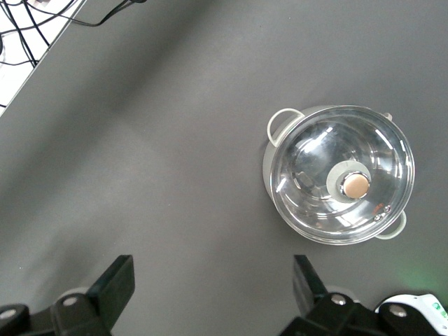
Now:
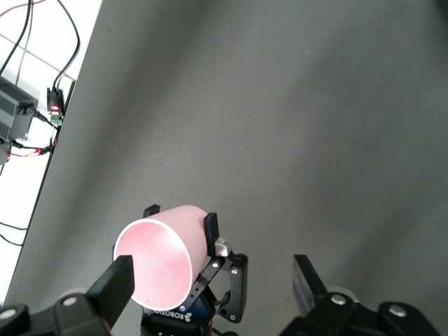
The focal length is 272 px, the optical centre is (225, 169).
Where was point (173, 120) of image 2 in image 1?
[42, 239]
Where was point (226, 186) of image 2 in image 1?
hidden
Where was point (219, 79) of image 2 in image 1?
[89, 212]
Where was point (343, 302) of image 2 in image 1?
on the gripper
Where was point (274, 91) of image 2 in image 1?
[137, 231]
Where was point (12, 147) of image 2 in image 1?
out of view
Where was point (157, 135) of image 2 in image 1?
[23, 250]
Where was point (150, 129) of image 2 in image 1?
[18, 243]
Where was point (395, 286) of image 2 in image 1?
out of view
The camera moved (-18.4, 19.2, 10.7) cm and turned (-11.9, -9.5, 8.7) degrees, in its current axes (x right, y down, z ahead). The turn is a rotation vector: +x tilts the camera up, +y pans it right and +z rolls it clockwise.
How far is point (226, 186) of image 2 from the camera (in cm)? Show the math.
In image 1: hidden, so can't triangulate
Estimated depth ~ 66.0 cm
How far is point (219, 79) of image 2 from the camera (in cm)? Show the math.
In image 1: (89, 212)
Lens distortion: small
With the camera's turn undone = (89, 212) rotated by (11.9, 9.5, -8.7) degrees = (146, 170)
Shift in y = 170 - 79 = 91 px
Pixels from centre = 170 - 169 = 1 px
Depth = (focal length * move down - pixels from centre * move ahead) / shift = (272 * 19.2 - 1 * 10.7) / 91 = (5222.4 - 10.7) / 91 = 5211.7 / 91 = 57.3 cm
